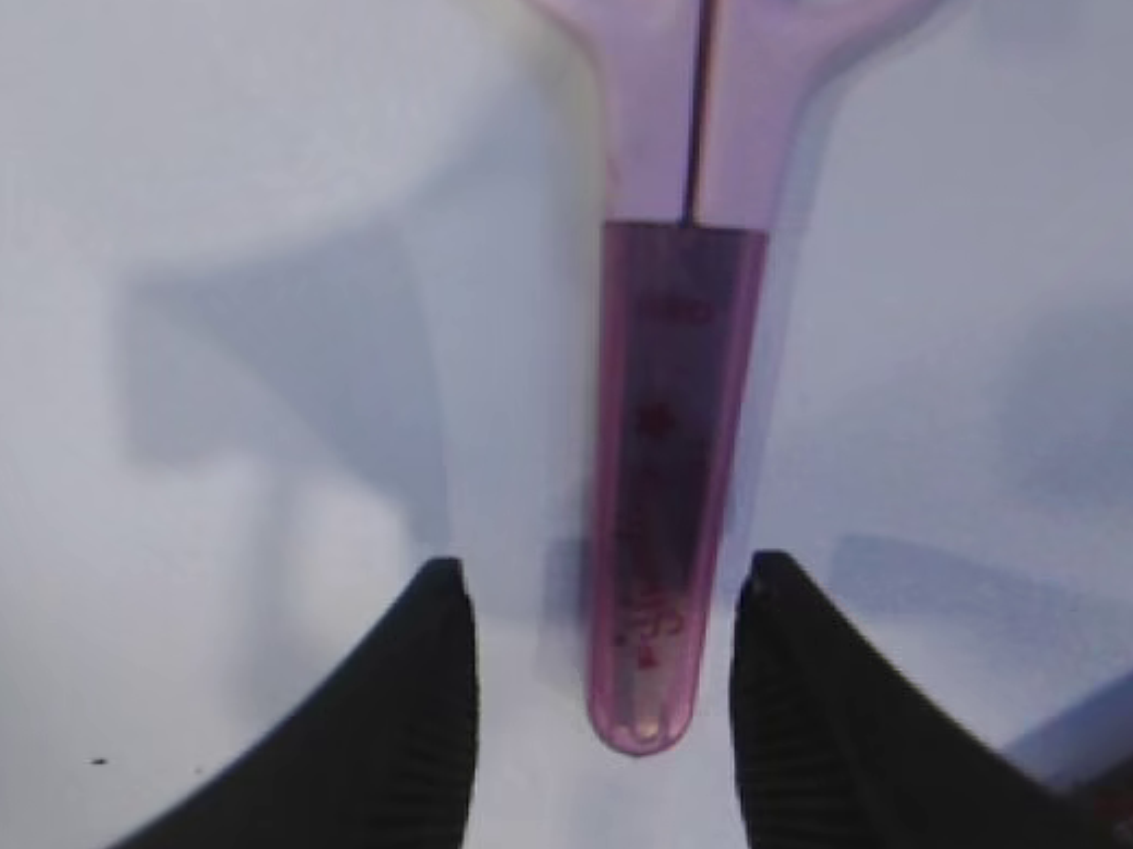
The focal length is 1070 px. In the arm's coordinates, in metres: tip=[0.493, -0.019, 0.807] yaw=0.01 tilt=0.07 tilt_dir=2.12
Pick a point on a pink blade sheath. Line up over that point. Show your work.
Pink blade sheath: at (680, 284)
Where the gripper would land: (601, 547)
Gap right in the image: about 0.009 m
Gap up in the image: about 0.033 m
Image right, in the arm's axes = (cos(yaw), sin(yaw)) = (cos(0.01), sin(0.01)) = (1.000, 0.010)
Image up, in the arm's axes = (-sin(yaw), cos(yaw)) = (-0.010, 1.000)
Move = gap right * image right + gap up * image up = 0.009 * (1.000, 0.010) + 0.033 * (-0.010, 1.000) = (0.009, 0.033) m
Goal = tip + move = (0.493, -0.019) + (0.009, 0.033) = (0.502, 0.014) m
Length of the move = sqrt(0.009^2 + 0.033^2) = 0.034 m
Lined up before moving (within 0.02 m)? 0.034 >= 0.02, so no
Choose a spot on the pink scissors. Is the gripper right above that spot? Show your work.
Pink scissors: at (709, 59)
Where the gripper would land: (601, 547)
Gap right in the image: about 0.012 m
Gap up in the image: about 0.056 m
Image right, in the arm's axes = (cos(yaw), sin(yaw)) = (cos(0.01), sin(0.01)) = (1.000, 0.010)
Image up, in the arm's axes = (-sin(yaw), cos(yaw)) = (-0.010, 1.000)
Move = gap right * image right + gap up * image up = 0.012 * (1.000, 0.010) + 0.056 * (-0.010, 1.000) = (0.011, 0.056) m
Goal = tip + move = (0.493, -0.019) + (0.011, 0.056) = (0.504, 0.037) m
Length of the move = sqrt(0.011^2 + 0.056^2) = 0.057 m
Lined up (within 0.02 m)? 0.057 >= 0.02, so no
